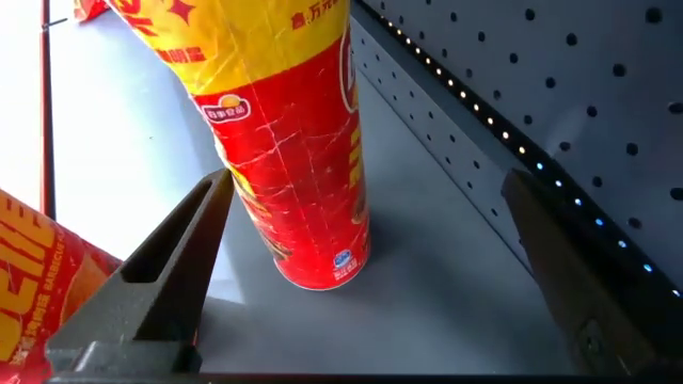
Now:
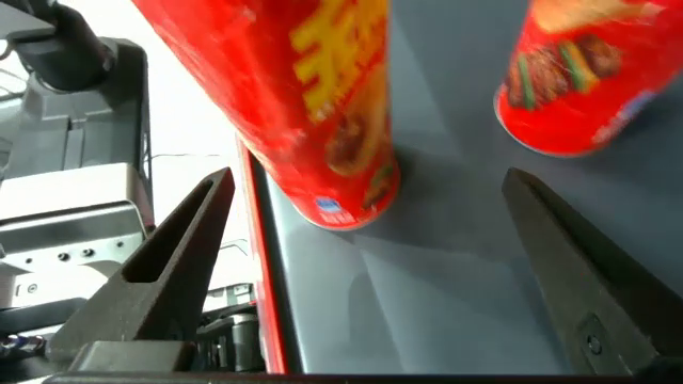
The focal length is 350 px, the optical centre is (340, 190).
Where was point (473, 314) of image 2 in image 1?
out of view
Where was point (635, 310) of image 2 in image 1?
on the gripper
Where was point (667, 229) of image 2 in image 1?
[405, 348]
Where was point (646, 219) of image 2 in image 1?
[389, 340]
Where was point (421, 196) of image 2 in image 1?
[205, 348]
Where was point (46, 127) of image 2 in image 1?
out of view
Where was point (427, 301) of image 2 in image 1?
out of view
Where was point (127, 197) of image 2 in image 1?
out of view
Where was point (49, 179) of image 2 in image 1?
out of view
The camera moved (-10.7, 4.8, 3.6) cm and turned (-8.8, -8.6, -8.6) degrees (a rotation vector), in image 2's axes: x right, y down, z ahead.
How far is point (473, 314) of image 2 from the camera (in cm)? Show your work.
In image 1: out of view, so can't triangulate
Depth ≈ 17.2 cm
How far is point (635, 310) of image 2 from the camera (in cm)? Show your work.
In image 1: it moves with the camera, so can't triangulate
Depth ≈ 6.9 cm
